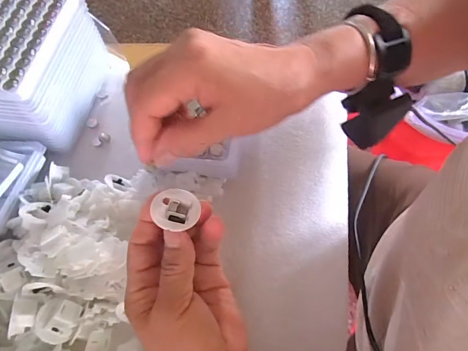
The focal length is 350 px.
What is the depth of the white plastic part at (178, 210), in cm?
24.5
